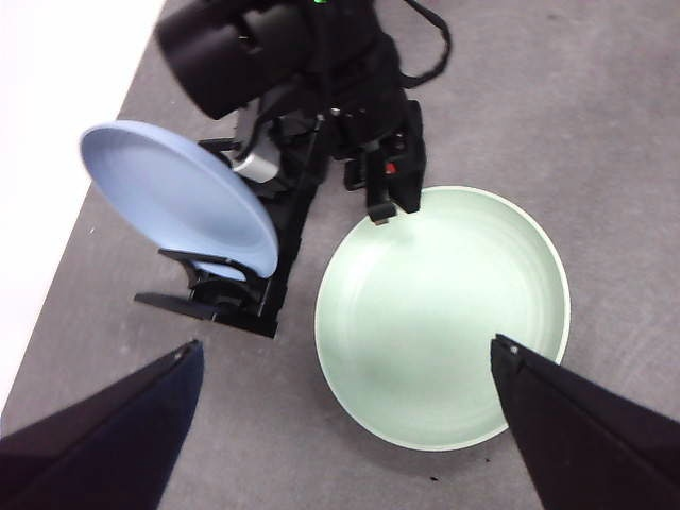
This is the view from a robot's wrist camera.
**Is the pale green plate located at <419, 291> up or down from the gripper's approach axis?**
Down

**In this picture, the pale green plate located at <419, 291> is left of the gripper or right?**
Right

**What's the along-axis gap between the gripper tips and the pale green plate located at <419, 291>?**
243 mm

